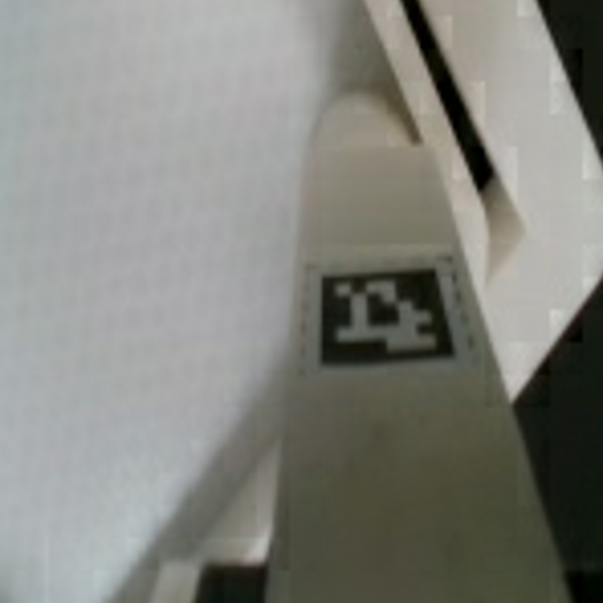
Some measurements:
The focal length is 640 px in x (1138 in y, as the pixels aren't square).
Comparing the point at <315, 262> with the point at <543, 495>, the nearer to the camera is the point at <315, 262>.
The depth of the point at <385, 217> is 4.6 inches.
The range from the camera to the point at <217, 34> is 7.0 inches.
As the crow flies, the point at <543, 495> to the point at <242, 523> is 3.9 inches.
